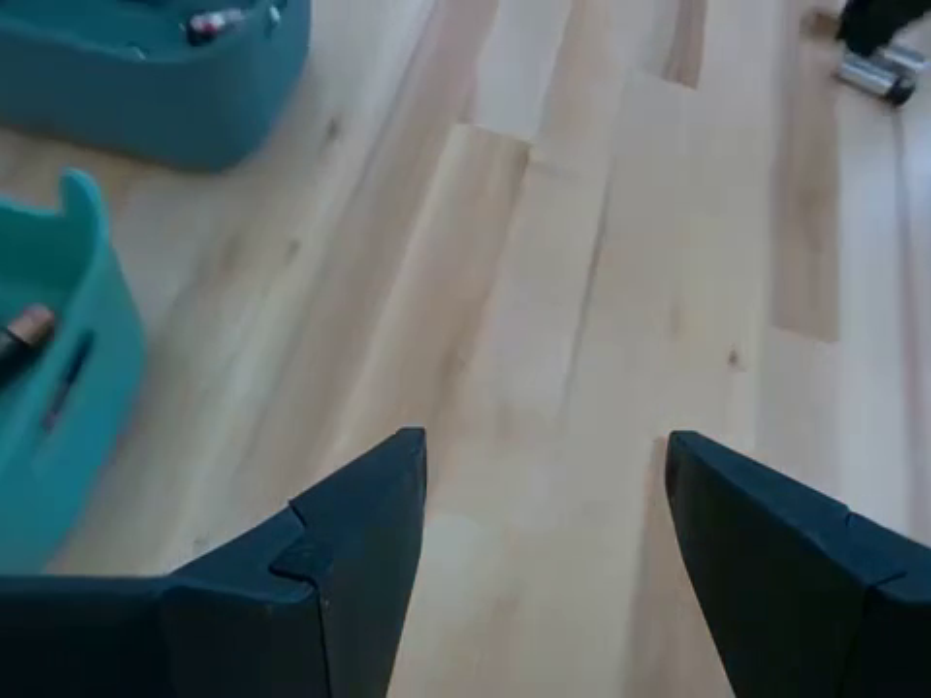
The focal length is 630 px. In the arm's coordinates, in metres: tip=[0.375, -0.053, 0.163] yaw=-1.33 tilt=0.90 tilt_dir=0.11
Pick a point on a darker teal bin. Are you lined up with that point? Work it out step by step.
Darker teal bin: at (82, 70)
Going straight down, the gripper lands at: (458, 611)
Offset right in the image ≈ -0.158 m
Offset up in the image ≈ 0.178 m
Image right, in the arm's axes = (cos(yaw), sin(yaw)) = (cos(-1.33), sin(-1.33)) = (0.238, -0.971)
Image up, in the arm's axes = (-sin(yaw), cos(yaw)) = (0.971, 0.238)
Move = offset right · image right + offset up · image up = -0.158 · (0.238, -0.971) + 0.178 · (0.971, 0.238) = (0.135, 0.196) m
Goal = tip + move = (0.375, -0.053) + (0.135, 0.196) = (0.510, 0.143) m
Length of the move = √(0.135² + 0.196²) = 0.238 m
Lined up (within 0.02 m)? 0.238 ≥ 0.02, so no
